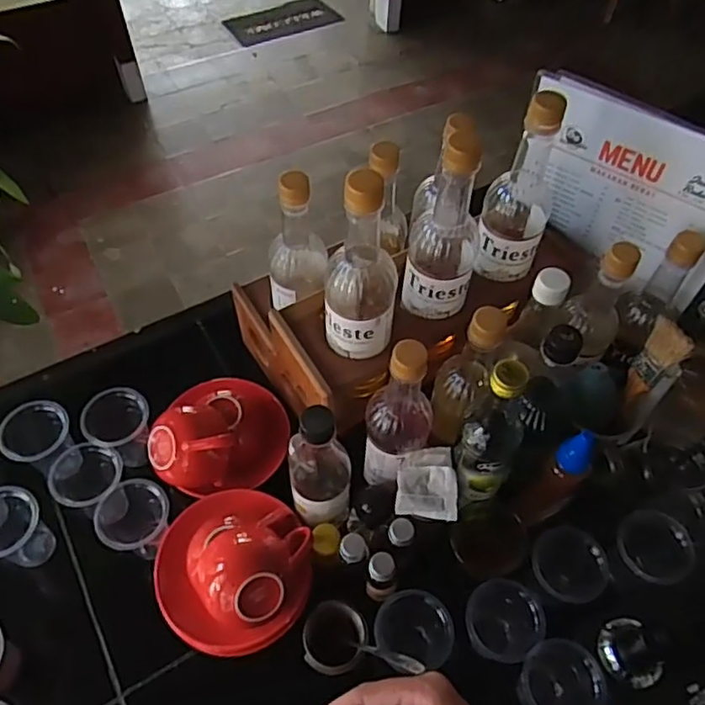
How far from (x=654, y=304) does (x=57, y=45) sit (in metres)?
2.325

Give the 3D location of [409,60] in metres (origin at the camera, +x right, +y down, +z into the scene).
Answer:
(0.231, -1.185, 2.502)

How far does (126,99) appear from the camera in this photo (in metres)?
2.380

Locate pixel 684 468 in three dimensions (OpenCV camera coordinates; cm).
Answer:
(38.0, 13.2, 70.4)

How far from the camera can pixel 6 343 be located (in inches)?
72.62

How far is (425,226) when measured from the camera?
0.569 meters

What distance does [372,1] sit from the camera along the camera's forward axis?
2570 mm

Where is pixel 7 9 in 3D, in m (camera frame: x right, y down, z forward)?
(-1.183, -1.174, 2.108)

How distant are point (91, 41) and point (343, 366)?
2.210 meters

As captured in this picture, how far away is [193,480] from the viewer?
688mm

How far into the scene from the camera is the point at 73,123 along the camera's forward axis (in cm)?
237.0

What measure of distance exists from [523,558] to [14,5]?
2.455 metres

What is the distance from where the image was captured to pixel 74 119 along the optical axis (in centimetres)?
236.6

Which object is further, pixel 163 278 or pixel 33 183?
pixel 33 183

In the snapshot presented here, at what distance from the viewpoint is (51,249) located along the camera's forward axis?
2.013 meters

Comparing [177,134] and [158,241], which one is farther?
[177,134]

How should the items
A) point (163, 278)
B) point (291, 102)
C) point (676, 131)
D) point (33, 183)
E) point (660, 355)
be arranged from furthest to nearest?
1. point (291, 102)
2. point (33, 183)
3. point (163, 278)
4. point (660, 355)
5. point (676, 131)

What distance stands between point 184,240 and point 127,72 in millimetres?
797

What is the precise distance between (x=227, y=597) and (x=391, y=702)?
0.224 m

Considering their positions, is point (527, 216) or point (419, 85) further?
point (419, 85)

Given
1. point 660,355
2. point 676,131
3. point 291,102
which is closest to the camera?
point 676,131

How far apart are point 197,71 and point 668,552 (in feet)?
8.243

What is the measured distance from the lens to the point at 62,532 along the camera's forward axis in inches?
27.75
